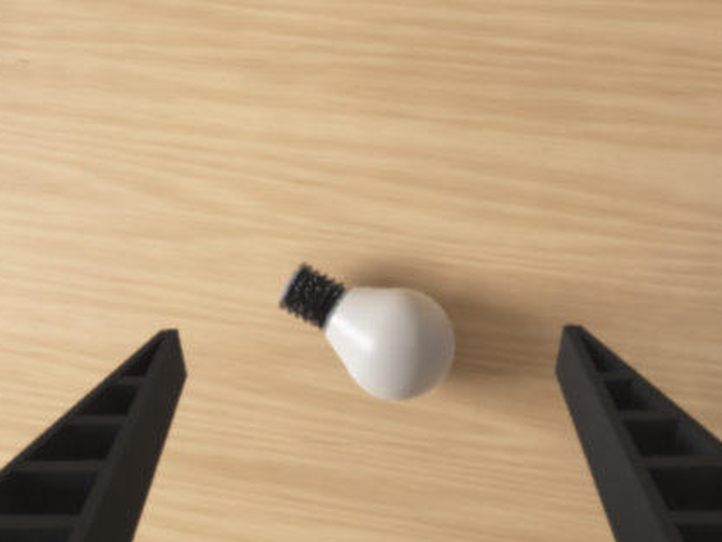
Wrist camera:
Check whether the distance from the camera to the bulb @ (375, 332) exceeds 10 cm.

Yes

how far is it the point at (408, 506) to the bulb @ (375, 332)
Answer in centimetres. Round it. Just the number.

6

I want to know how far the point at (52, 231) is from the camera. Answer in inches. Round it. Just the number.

7

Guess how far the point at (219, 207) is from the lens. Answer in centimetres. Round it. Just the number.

18

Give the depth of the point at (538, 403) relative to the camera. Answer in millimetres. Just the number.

170

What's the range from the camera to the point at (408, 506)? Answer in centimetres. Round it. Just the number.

18

